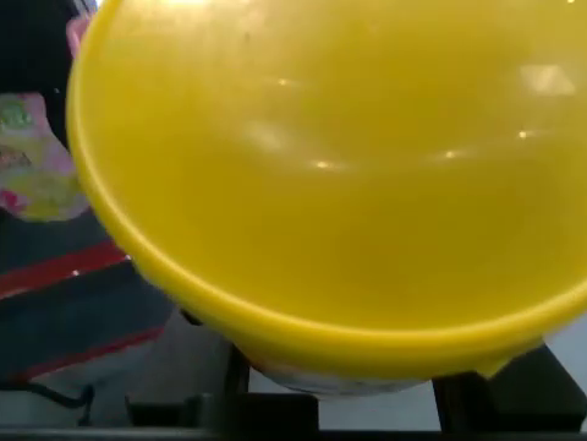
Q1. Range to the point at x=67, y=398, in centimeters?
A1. Approx. 99.9 cm

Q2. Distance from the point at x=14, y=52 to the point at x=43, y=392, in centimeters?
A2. Approx. 86.3 cm

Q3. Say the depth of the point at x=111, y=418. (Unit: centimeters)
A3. Approx. 98.9 cm

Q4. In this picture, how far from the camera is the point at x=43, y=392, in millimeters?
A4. Approx. 988 mm

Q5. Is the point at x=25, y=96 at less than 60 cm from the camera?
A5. Yes

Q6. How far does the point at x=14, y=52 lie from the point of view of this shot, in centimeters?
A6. Approx. 45.9 cm

